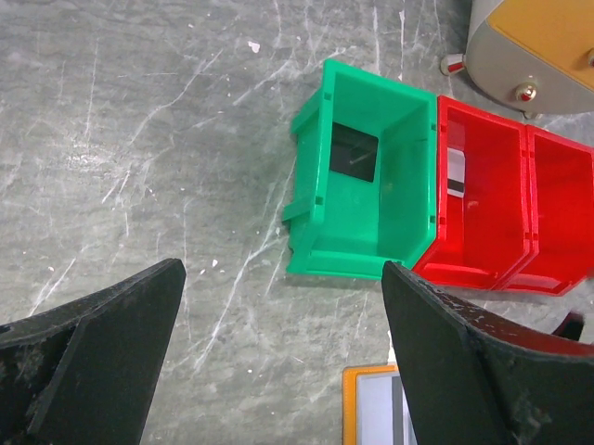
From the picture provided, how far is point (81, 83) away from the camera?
0.31 metres

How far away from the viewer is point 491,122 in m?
0.38

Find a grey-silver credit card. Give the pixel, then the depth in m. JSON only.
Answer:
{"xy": [455, 173], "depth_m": 0.440}

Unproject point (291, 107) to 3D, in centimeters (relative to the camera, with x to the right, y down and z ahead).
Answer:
(-0.4, -12.3, 37.7)

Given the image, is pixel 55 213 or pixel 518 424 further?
pixel 55 213

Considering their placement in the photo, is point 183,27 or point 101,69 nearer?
point 101,69

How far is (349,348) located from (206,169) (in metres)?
0.22

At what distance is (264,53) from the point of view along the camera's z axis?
374mm

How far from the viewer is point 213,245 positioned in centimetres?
32.9

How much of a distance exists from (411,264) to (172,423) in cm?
25.2

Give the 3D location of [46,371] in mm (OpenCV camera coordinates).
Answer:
(-47, 28, 68)

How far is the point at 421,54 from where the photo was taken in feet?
1.49

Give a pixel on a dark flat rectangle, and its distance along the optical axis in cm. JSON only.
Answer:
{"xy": [354, 156], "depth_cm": 39.0}

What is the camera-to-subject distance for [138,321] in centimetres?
10.7

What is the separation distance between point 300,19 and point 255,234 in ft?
0.80

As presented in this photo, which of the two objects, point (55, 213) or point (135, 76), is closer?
point (55, 213)

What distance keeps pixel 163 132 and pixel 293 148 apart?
0.12 meters

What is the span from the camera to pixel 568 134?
1.778 feet

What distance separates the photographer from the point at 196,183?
33.1cm
